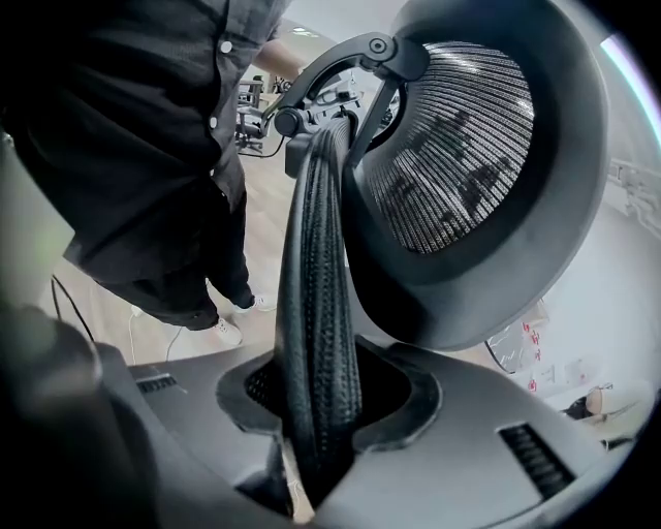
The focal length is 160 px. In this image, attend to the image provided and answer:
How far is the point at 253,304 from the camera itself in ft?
2.935

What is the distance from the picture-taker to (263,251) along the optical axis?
118.7 centimetres

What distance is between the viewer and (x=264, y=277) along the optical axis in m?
1.080

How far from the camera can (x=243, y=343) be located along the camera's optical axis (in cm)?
83.1

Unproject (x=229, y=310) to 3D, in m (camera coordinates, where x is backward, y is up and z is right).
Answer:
(-0.906, -0.324, -0.676)

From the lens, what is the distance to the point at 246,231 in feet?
4.020

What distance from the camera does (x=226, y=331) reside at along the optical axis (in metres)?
0.774

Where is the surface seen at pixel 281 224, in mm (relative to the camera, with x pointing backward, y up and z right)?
(-1384, 342, -463)

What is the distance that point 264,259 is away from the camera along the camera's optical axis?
1150 mm

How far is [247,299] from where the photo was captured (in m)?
0.811

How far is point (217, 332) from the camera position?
0.748m
